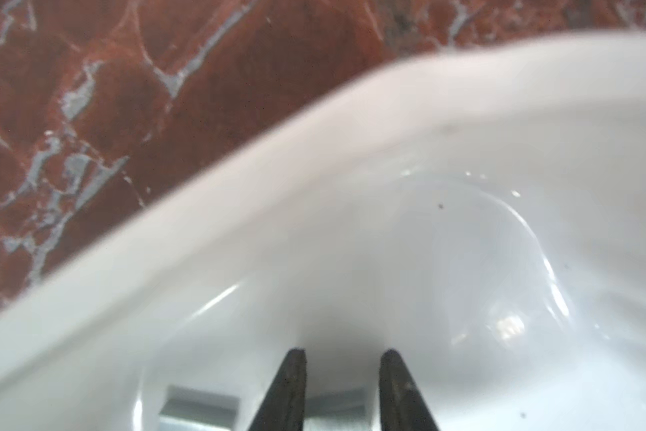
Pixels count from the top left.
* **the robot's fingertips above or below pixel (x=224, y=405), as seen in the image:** Above.
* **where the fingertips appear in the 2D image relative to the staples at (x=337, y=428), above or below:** Above.
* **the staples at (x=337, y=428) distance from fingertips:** 19 millimetres.
